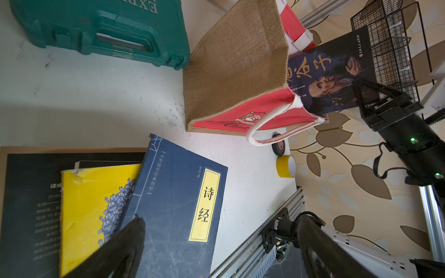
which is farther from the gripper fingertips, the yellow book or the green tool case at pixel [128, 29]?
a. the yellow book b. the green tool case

b

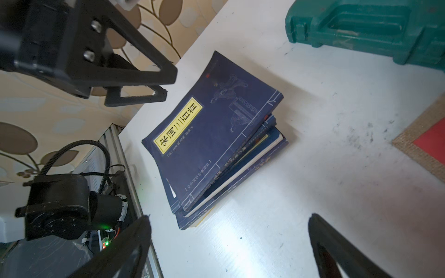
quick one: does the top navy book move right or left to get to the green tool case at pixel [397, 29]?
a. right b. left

a

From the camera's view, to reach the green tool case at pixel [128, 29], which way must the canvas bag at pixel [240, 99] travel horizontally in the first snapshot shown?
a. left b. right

a

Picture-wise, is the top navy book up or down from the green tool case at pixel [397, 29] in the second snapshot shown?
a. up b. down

b

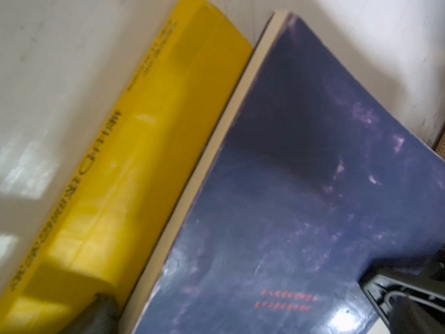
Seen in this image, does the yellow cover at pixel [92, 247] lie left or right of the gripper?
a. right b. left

b

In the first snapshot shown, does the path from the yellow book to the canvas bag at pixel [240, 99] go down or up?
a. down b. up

b

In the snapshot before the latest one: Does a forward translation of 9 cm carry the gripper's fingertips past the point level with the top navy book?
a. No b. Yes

a

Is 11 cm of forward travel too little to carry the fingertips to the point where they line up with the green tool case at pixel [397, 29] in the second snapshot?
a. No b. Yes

b

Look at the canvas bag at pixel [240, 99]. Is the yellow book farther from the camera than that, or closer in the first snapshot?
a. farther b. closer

b

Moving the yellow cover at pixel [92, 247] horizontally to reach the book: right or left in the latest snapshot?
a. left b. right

b

